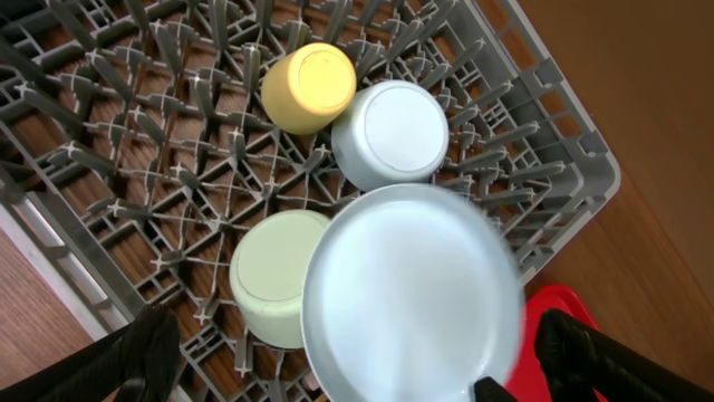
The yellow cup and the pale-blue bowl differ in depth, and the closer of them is the yellow cup.
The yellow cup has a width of 6.4 cm.
